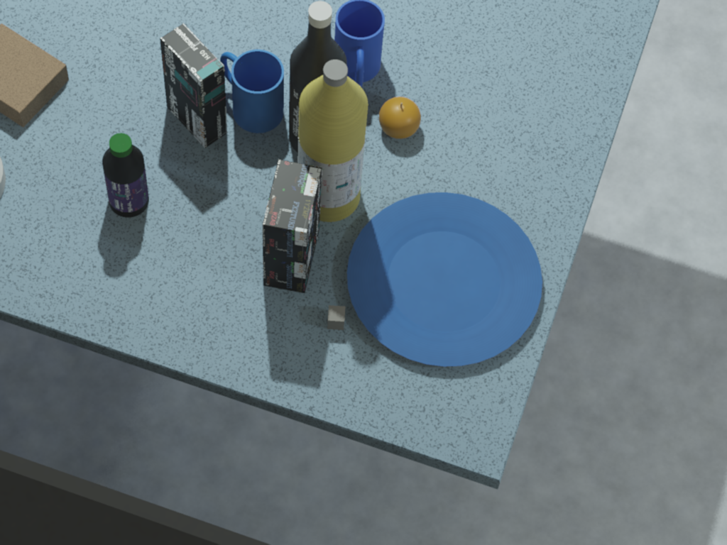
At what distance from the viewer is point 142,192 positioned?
7.832ft

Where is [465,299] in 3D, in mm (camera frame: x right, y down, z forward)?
(138, 37, 2385)

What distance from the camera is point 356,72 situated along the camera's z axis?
246.4 centimetres

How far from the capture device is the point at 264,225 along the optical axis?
2.234 metres

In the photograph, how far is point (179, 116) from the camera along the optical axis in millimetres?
2487

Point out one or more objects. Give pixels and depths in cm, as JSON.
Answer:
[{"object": "block", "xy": [336, 317], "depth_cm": 233.9}]

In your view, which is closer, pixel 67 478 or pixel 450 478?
pixel 67 478

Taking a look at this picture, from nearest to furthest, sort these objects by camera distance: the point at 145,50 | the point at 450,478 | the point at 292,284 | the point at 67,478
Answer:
1. the point at 67,478
2. the point at 292,284
3. the point at 145,50
4. the point at 450,478

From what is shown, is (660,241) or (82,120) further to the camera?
(660,241)

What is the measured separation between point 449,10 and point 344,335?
0.556 meters

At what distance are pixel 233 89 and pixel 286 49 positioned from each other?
0.528 feet

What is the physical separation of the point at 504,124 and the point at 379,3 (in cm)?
27.2

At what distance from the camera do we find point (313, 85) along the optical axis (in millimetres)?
2224

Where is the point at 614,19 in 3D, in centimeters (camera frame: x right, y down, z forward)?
(37.3, -37.6, 261.5)

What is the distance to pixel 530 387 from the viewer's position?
233.6 cm

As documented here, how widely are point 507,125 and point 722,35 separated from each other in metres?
0.999

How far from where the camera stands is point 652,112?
327.6 centimetres

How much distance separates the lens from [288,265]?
2320mm
